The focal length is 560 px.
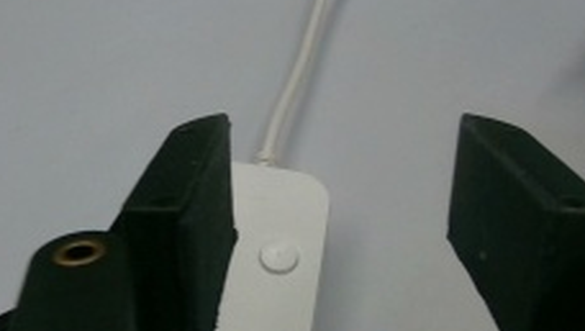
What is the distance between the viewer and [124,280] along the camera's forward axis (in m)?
0.070

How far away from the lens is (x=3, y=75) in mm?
336

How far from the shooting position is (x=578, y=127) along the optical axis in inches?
12.67

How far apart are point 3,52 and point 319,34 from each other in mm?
200

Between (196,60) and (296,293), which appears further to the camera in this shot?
(196,60)

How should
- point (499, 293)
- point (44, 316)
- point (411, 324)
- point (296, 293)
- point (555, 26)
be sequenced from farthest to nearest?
point (555, 26)
point (411, 324)
point (296, 293)
point (499, 293)
point (44, 316)

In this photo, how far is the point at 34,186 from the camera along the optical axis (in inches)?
10.95

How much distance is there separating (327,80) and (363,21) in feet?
0.235

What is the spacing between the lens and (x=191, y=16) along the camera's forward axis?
0.387 m

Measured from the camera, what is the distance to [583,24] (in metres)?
0.396

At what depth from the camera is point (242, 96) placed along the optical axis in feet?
1.086

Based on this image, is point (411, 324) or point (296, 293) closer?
point (296, 293)

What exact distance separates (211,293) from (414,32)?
1.084 feet

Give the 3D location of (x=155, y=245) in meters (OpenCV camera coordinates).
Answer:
(-0.019, 0.011, 0.077)

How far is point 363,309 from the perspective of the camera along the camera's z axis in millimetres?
239

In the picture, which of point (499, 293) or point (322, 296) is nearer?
point (499, 293)

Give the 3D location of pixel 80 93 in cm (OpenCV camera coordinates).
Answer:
(-12.3, -4.1, 32.8)

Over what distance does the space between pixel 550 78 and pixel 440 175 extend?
122mm

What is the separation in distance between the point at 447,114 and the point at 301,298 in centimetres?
16.9

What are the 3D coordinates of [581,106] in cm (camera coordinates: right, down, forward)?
(17.6, -3.6, 33.5)

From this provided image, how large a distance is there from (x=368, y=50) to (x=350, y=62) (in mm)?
20

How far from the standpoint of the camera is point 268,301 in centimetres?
20.5

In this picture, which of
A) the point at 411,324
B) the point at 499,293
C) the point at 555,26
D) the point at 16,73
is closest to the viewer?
the point at 499,293
